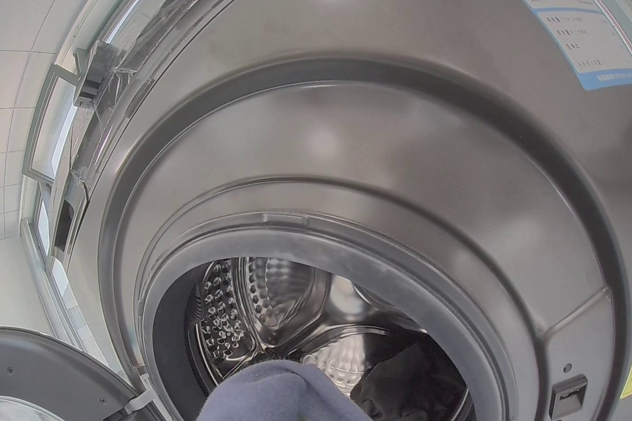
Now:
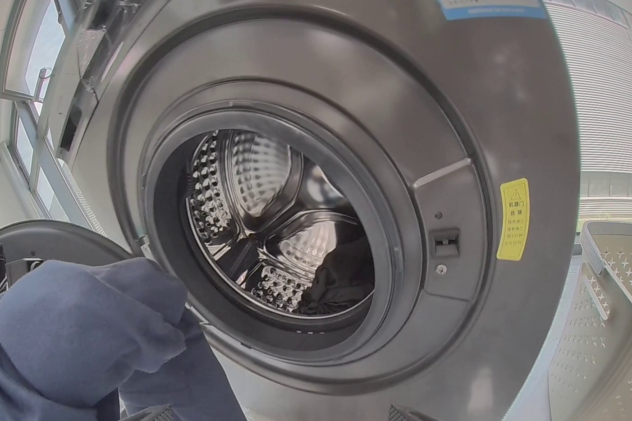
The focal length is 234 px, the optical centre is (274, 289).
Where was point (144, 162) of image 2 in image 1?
[141, 284]
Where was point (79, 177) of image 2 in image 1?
[74, 285]
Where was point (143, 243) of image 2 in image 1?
[142, 373]
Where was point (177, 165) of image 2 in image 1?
[185, 290]
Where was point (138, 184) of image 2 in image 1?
[135, 310]
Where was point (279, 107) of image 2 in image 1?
[347, 224]
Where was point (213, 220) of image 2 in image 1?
[226, 335]
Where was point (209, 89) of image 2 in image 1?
[230, 193]
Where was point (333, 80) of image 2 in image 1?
[439, 182]
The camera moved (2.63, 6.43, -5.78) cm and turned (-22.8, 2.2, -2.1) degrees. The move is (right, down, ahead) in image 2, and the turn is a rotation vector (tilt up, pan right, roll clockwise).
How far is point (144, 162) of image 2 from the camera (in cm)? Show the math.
In image 1: (141, 284)
Lens distortion: too large to triangulate
Estimated depth ≈ 22.9 cm
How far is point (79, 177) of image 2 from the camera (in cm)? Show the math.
In image 1: (74, 285)
Lens distortion: too large to triangulate
Estimated depth ≈ 30.3 cm
